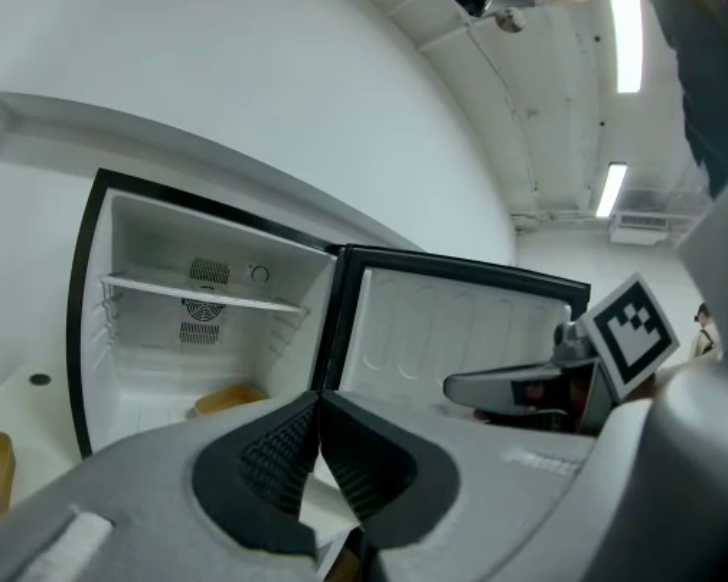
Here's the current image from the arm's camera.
Give me the depth of the surface at (391, 368). Answer: 35.7 centimetres
Give me the depth of the surface at (208, 383). Answer: 43.2 centimetres
Depth reading at the surface at (278, 218)? Answer: 72.2 centimetres
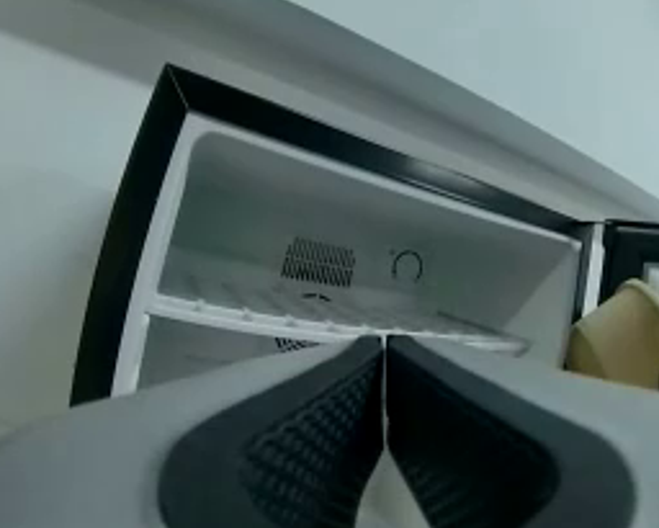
Give me the depth of the surface at (521, 300). Answer: 40.5 centimetres
Give me the depth of the surface at (534, 73). Answer: 64.8 centimetres
Depth reading at the surface at (541, 354)? Answer: 37.7 centimetres
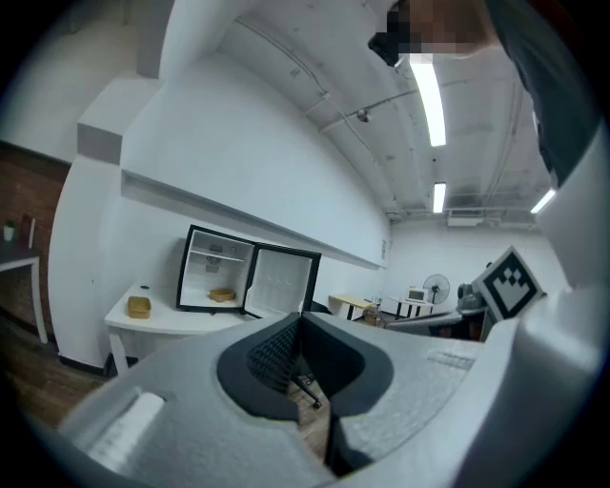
Give me the depth of the surface at (193, 274). Answer: 81.7 centimetres
Give me the depth of the surface at (315, 225). Answer: 173.5 centimetres
Depth reading at the surface at (432, 202)? Answer: 309.7 centimetres
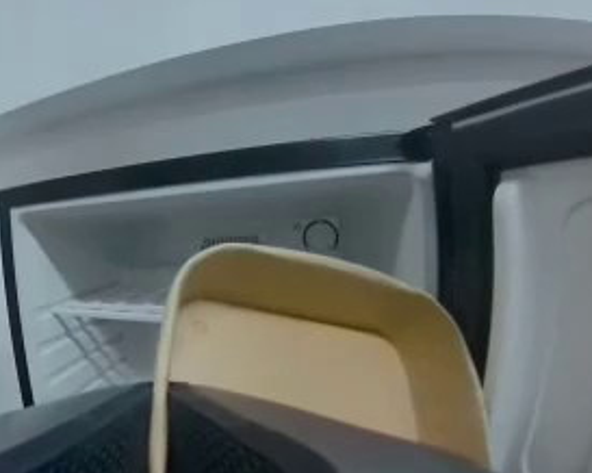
Give me the depth of the surface at (44, 120). Answer: 59.0 centimetres
Give me the depth of the surface at (85, 148). Answer: 64.7 centimetres
Depth reading at the surface at (384, 24)? Answer: 50.2 centimetres
